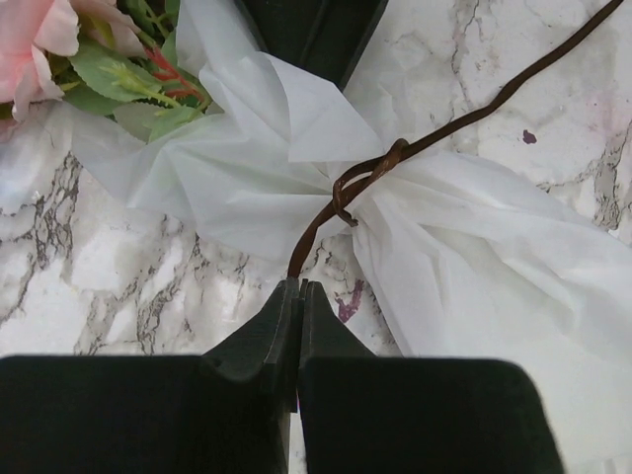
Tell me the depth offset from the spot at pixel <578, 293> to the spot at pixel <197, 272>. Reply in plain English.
It's 1.1 inches farther away.
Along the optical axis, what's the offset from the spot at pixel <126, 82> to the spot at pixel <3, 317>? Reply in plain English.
Something like 1.2 inches.
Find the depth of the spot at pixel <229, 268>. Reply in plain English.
The depth is 8.4 inches.
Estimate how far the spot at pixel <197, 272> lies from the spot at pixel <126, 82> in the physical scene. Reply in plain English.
~3.9 inches
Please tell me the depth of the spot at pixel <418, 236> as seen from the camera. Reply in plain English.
About 6.9 inches.
